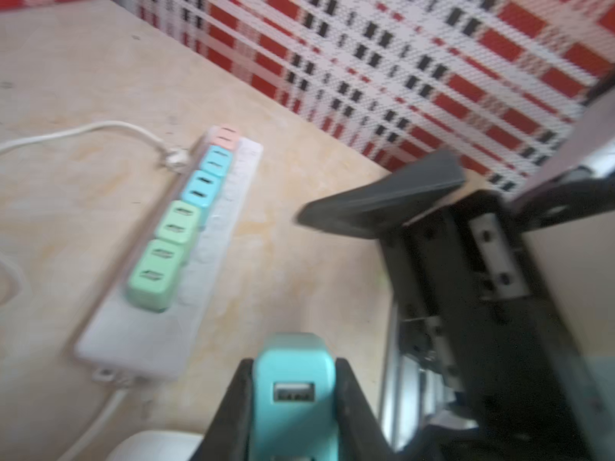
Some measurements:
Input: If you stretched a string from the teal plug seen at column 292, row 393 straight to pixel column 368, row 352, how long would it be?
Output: roughly 25.6cm
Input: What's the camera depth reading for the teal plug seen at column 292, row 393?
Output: roughly 7.8cm
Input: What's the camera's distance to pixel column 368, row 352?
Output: roughly 30.7cm
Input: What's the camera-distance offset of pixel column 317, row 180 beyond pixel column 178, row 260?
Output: roughly 24.0cm
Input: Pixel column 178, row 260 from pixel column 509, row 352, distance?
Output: roughly 20.8cm
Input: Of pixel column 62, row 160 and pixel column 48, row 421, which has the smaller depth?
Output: pixel column 48, row 421
